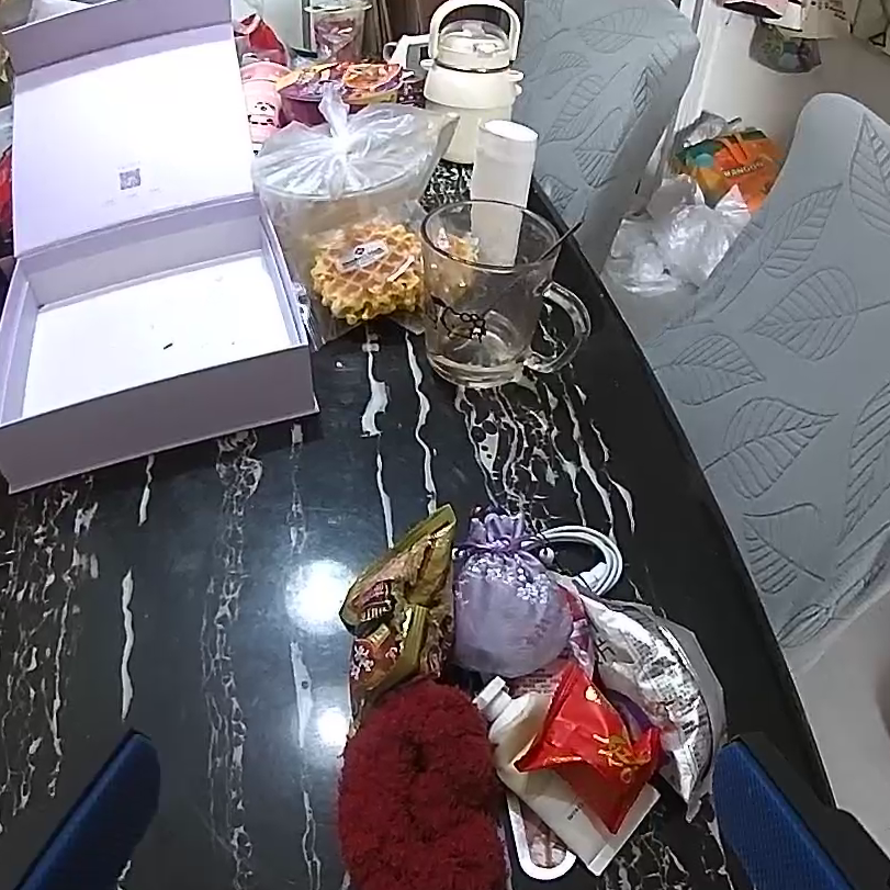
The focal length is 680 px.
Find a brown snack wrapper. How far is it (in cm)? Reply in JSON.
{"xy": [395, 603], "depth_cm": 29.5}
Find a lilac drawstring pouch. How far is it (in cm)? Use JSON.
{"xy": [507, 603], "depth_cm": 31.5}
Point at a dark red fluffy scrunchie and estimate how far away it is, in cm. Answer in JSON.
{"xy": [423, 811], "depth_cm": 26.2}
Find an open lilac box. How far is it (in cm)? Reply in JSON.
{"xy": [148, 345], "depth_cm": 47.4}
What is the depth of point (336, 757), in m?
0.315
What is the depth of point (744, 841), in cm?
9.5
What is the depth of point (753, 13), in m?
1.308
